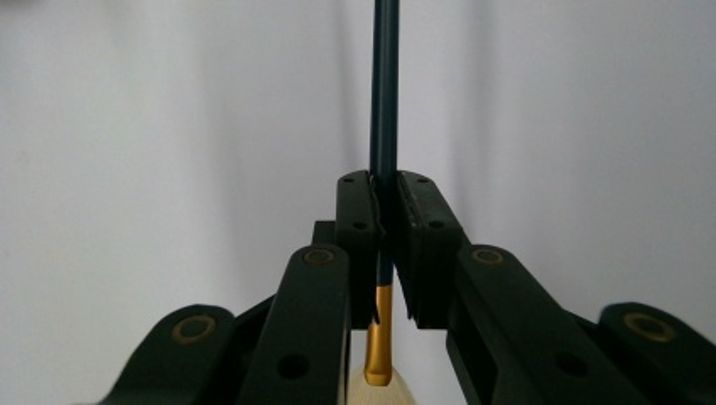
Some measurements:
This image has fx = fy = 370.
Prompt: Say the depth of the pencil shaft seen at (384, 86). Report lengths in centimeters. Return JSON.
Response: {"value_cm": 8.7}

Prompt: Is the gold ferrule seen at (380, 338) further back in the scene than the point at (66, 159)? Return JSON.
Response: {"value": false}

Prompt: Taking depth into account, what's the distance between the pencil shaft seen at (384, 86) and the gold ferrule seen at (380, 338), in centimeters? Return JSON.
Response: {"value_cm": 6.6}

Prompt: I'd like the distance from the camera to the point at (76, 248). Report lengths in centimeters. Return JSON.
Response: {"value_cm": 21.1}

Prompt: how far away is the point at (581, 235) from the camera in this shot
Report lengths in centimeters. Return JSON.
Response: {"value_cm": 16.8}

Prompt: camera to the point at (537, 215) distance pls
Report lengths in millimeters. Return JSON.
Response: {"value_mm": 169}

